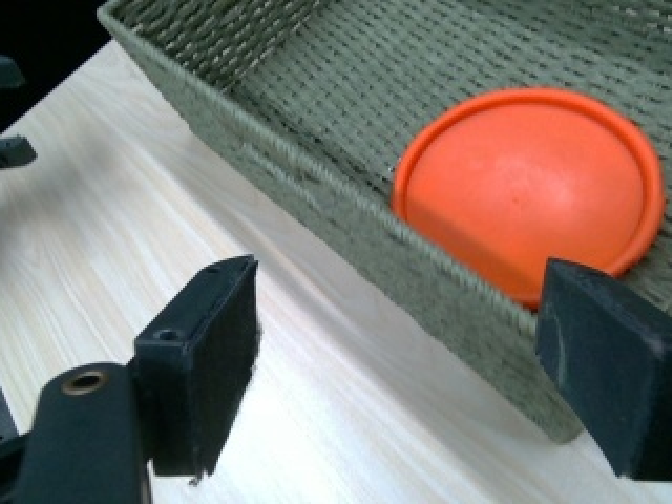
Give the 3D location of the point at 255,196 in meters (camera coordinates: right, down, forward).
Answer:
(-0.063, -0.044, 0.361)

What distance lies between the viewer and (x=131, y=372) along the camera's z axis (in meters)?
0.07

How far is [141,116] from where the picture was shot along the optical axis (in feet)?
1.51

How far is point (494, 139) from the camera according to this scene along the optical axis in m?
0.29

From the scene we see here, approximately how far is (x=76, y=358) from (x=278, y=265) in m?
0.17

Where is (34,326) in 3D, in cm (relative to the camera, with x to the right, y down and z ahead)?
(-24.6, 6.1, 37.9)

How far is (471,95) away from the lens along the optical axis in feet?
1.09

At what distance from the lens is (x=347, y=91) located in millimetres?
374

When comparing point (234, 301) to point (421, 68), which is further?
point (421, 68)

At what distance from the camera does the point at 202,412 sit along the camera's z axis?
0.07 m

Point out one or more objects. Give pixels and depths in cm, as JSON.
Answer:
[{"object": "orange plate", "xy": [526, 190], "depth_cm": 26.6}]

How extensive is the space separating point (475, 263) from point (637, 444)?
192 mm

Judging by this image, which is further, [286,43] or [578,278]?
[286,43]

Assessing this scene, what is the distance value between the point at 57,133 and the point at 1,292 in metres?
0.19

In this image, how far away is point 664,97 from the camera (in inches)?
11.03

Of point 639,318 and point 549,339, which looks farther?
point 549,339

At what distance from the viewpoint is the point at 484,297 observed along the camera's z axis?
14.5cm

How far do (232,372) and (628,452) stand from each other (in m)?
0.07
